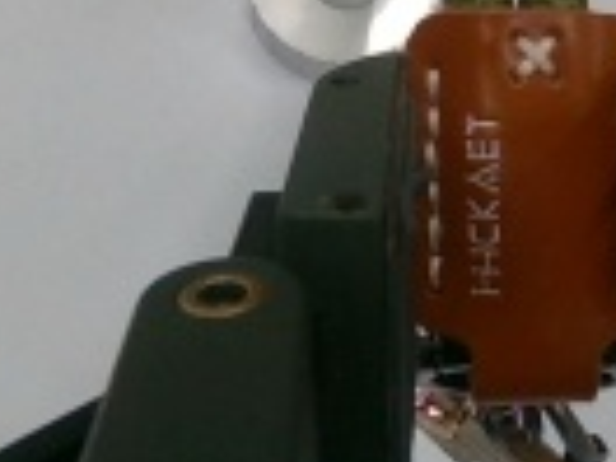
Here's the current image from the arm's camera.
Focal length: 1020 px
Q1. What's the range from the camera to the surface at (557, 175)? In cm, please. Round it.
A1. 9

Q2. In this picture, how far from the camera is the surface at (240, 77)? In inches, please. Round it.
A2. 12

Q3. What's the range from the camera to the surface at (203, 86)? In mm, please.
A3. 310

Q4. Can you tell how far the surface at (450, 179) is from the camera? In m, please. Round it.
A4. 0.09

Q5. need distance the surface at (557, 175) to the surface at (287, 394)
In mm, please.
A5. 36

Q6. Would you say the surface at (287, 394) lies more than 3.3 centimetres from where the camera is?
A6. Yep

